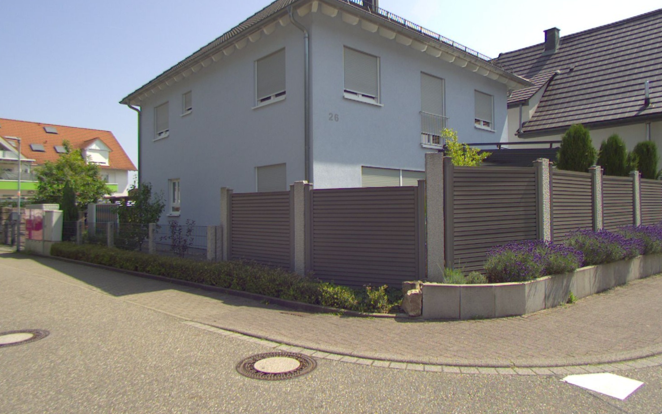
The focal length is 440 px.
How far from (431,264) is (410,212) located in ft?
2.64

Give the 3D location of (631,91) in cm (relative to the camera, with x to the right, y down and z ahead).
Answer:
(1183, -440, 1794)

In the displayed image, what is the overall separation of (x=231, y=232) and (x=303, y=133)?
303 centimetres

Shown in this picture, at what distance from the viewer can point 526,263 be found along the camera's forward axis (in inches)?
240

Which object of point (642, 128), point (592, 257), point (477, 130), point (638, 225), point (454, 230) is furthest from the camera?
point (642, 128)

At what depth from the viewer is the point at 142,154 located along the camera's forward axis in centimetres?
1824

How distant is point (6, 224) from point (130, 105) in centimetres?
831

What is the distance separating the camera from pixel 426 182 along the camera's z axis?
22.1 ft

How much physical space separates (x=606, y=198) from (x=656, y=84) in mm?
11451

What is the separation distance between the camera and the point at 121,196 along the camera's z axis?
12609 millimetres

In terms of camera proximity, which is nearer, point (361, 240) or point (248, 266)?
point (361, 240)

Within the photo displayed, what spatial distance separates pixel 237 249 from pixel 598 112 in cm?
1593

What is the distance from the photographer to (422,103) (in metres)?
13.4

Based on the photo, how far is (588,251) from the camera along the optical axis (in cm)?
760

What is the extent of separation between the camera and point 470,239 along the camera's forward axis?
6881 mm

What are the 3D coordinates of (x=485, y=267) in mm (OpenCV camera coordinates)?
(2387, 899, 7021)

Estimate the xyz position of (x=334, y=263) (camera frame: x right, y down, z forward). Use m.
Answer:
(0.05, 0.89, 7.36)

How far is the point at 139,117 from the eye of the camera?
18306mm

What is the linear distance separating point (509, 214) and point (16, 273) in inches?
433

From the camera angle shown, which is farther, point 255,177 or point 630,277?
point 255,177

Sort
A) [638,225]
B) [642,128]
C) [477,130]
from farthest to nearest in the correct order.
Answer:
[642,128] > [477,130] > [638,225]

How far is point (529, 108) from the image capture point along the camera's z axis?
2034cm

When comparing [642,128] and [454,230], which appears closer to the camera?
[454,230]
